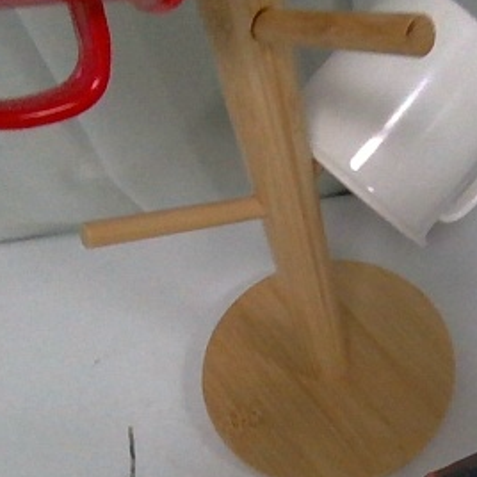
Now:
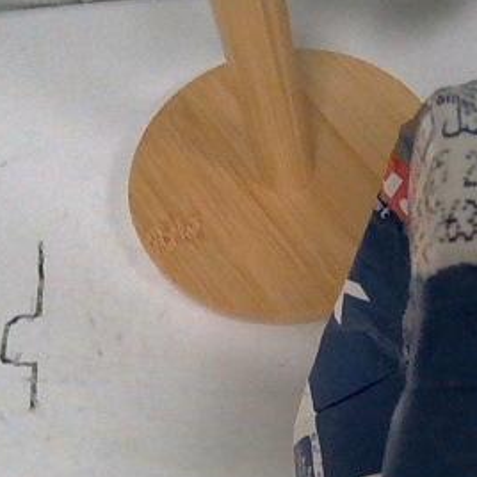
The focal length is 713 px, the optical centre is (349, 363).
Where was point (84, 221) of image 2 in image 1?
[165, 408]
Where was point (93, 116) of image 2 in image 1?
[167, 318]
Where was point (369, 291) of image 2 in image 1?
out of view
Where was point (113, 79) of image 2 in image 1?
[180, 286]
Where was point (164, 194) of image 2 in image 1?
[231, 387]
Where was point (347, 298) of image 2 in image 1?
out of view
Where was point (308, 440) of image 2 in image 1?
out of view
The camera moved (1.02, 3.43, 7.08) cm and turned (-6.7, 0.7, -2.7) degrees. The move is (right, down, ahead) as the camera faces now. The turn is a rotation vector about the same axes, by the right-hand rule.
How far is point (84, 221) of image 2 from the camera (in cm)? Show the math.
In image 1: (165, 408)
Lens distortion: small
Corrected for the turn = (165, 408) rotated by (6.7, -0.7, 2.7) degrees = (156, 316)
Disparity in y = 316 - 221 = 95 px
Pixels from centre = 316 - 363 = -47 px
Depth = (focal length · move down - pixels from centre · move ahead) / disparity = (713 · 3.43 - (-47) · 7.08) / 95 = (2445.59 - (-332.76)) / 95 = 2778.35 / 95 = 29.2 cm
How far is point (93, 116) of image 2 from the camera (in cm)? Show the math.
In image 1: (167, 318)
Lens distortion: small
Corrected for the turn = (167, 318) rotated by (6.7, -0.7, 2.7) degrees = (159, 224)
Disparity in y = 224 - 116 = 108 px
Pixels from centre = 224 - 363 = -139 px
Depth = (focal length · move down - pixels from centre · move ahead) / disparity = (713 · 3.43 - (-139) · 7.08) / 108 = (2445.59 - (-984.12)) / 108 = 3429.71 / 108 = 31.8 cm
